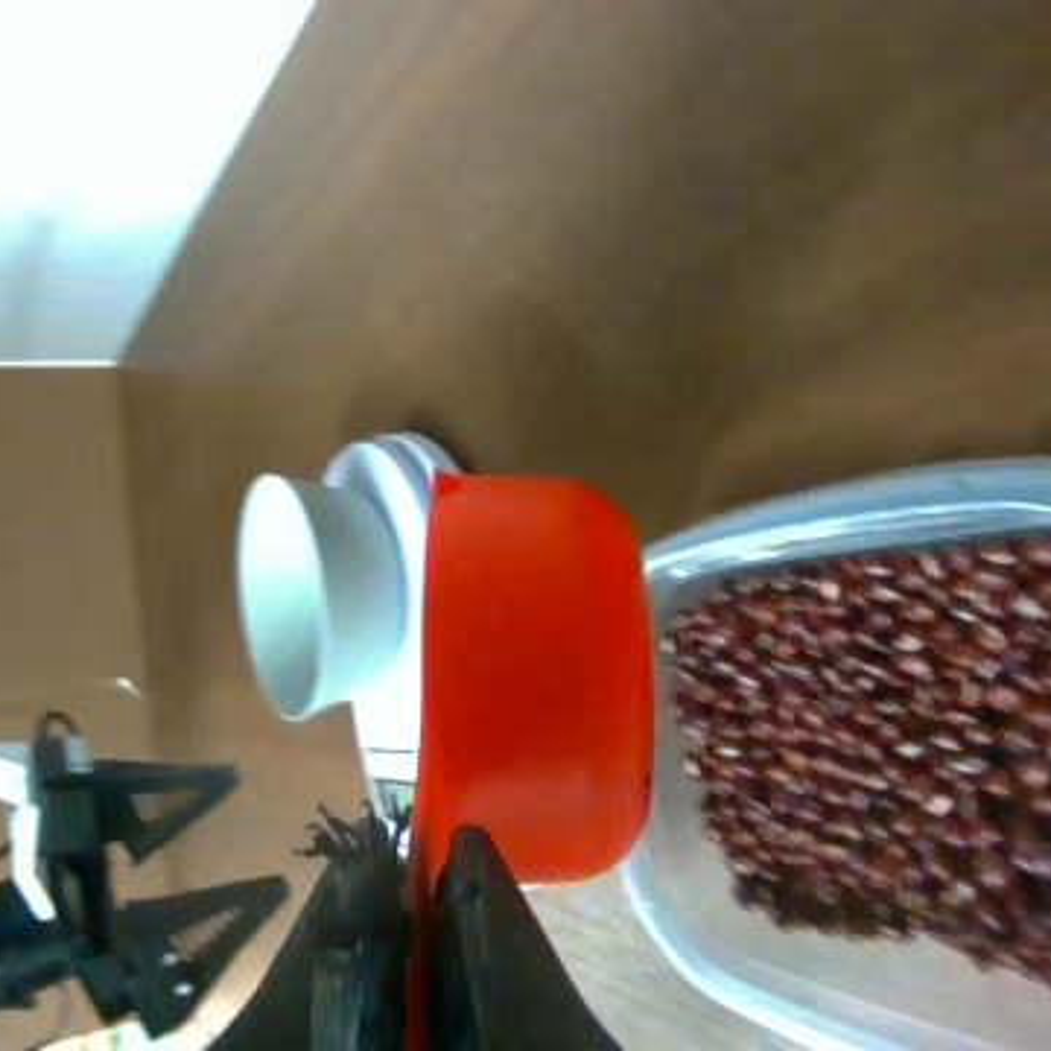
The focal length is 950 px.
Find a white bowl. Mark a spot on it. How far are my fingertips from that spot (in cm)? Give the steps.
Where the fingertips would meet: pixel (433, 871), depth ≈ 9.5 cm
White bowl: pixel (316, 553), depth ≈ 41.7 cm
Ahead = object depth - fingertip depth = 41.7 - 9.5 = 32.2 cm
Right of the fingertips ≈ -5.2 cm
Down from the fingertips ≈ -2.2 cm
Distance = √(ahead² + right² + down²) = √(32.2² + (-5.2)² + (-2.2)²) = 32.7 cm
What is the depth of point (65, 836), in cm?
44.1
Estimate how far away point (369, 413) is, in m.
0.57
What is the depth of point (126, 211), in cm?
83.9
